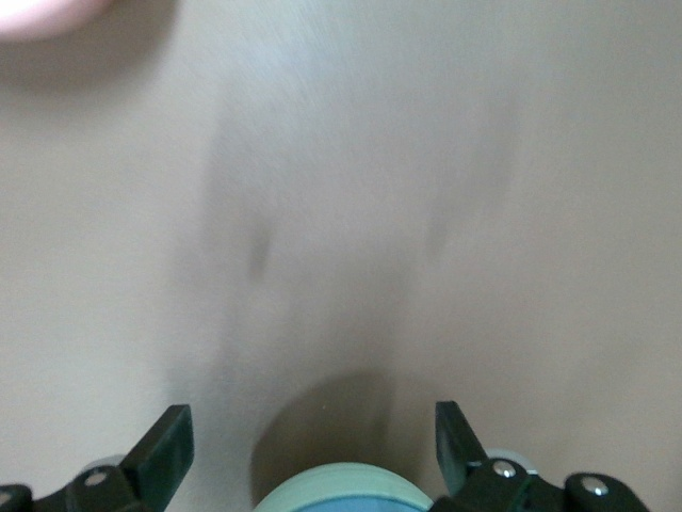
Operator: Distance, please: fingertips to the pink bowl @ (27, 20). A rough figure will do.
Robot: 8in
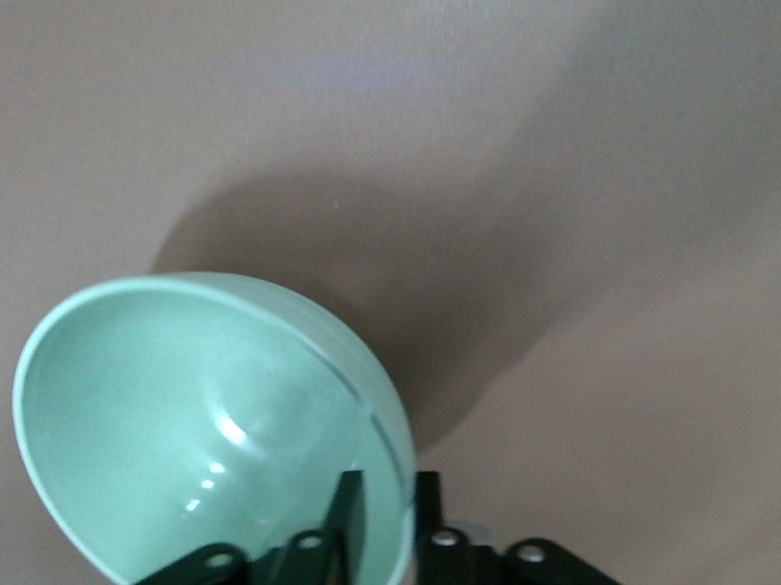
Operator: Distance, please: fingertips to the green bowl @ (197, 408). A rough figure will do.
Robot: 3in
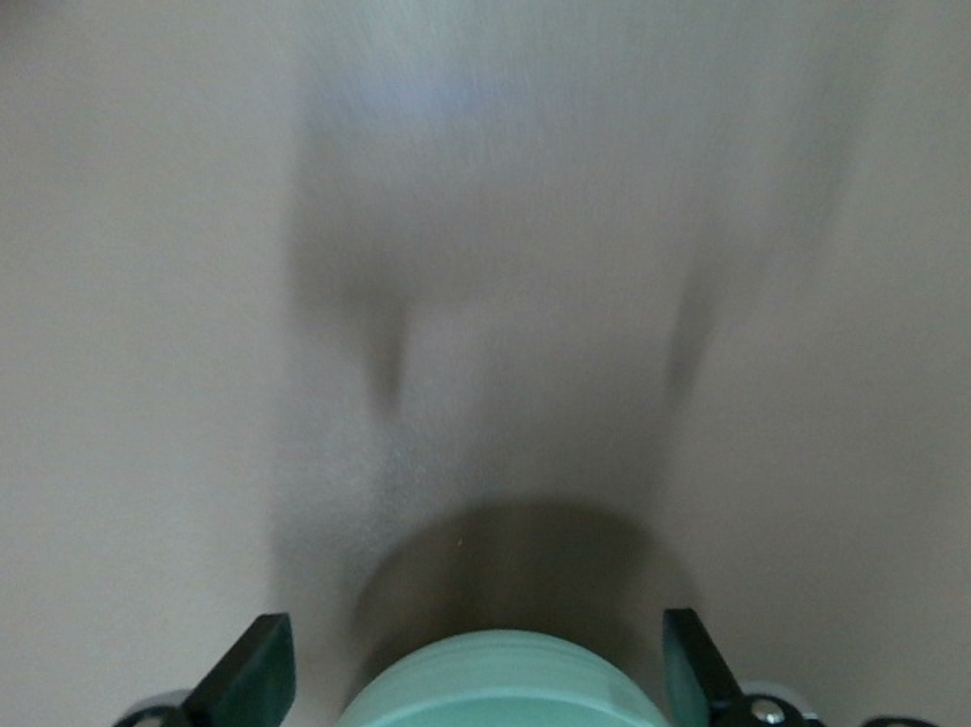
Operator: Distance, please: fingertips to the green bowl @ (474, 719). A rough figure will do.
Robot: 3in
